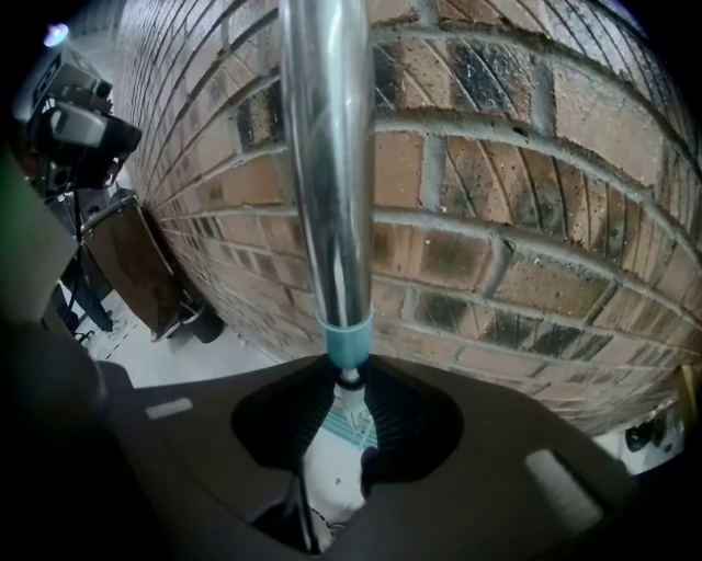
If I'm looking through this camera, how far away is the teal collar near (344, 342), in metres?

0.080 metres

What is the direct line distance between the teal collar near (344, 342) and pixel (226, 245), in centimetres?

32.1 centimetres

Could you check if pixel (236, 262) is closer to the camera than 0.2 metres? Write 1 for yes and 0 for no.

0

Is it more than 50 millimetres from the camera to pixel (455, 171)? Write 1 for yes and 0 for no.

1

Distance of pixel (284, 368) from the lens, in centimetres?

7.5 centimetres

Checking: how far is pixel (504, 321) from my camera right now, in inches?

4.7 inches

